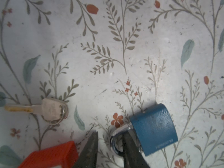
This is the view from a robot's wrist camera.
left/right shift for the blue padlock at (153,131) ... right: 4.1 centimeters
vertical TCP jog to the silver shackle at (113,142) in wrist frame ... down: 0.4 centimeters
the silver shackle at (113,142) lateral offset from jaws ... right: 0.4 centimeters
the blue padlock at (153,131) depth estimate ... 8.6 centimeters
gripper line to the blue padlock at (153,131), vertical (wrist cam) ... up: 1.3 centimeters
